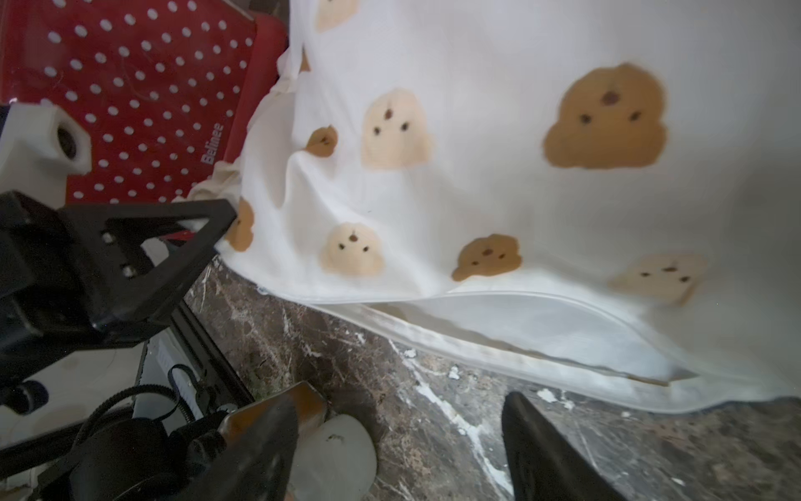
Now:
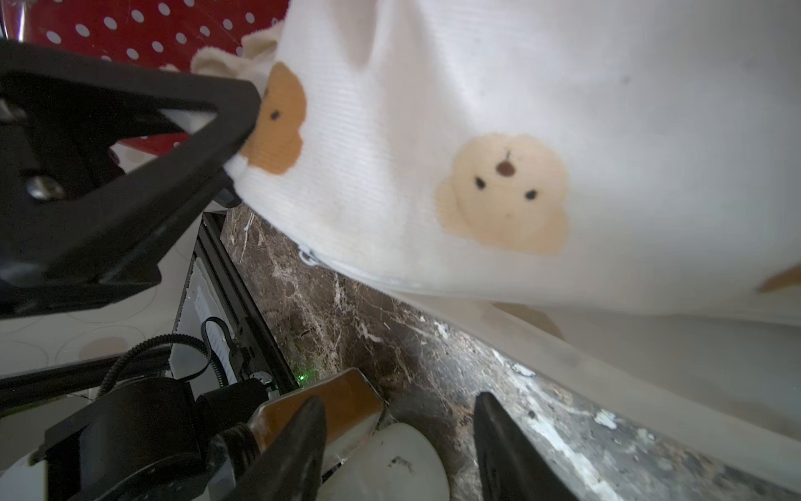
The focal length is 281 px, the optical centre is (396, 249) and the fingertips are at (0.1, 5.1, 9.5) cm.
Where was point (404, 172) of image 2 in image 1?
[302, 246]
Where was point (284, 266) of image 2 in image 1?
[240, 309]
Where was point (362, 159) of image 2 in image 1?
[282, 243]
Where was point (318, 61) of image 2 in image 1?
[259, 200]
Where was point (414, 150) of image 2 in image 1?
[306, 236]
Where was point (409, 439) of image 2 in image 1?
[343, 423]
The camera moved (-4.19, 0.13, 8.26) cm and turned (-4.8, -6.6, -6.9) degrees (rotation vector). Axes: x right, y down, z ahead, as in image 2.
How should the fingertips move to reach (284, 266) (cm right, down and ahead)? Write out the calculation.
In image 1: (240, 309)
Lens distortion: small
With the camera's turn undone = (240, 309) rotated by (4.8, 6.6, 6.9) degrees = (277, 266)
Disparity in x = 277 - 284 = -7 px, too small to triangulate
Estimated depth ~ 31.2 cm
Right of the camera ~ -12.5 cm
Down from the camera ~ 1.7 cm
Offset = (right, down, depth) - fingertips = (-12.5, 1.7, 31.2) - (0.1, 5.1, 9.5) = (-12.6, -3.4, 21.7) cm
Between the fingers? no
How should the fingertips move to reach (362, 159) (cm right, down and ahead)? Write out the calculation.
In image 1: (282, 243)
Lens distortion: small
With the camera's turn undone = (282, 243) rotated by (4.8, 6.6, 6.9) degrees = (320, 209)
Disparity in y = 209 - 159 = 50 px
Pixels from centre = 209 - 249 = -40 px
Depth = (focal length * move down - pixels from centre * move ahead) / disparity = (281 * 0.13 - (-40) * 8.26) / 50 = (36.53 - (-330.4)) / 50 = 366.93 / 50 = 7.3 cm
Right of the camera = (x - centre x) * depth / focal length = (362 - 396) * 7.3 / 281 = -0.9 cm
Down from the camera = (y - centre y) * depth / focal length = (159 - 249) * 7.3 / 281 = -2.3 cm
Offset = (right, down, depth) - fingertips = (-0.9, -2.3, 7.3) - (0.1, 5.1, 9.5) = (-1.0, -7.4, -2.2) cm
Between the fingers? no
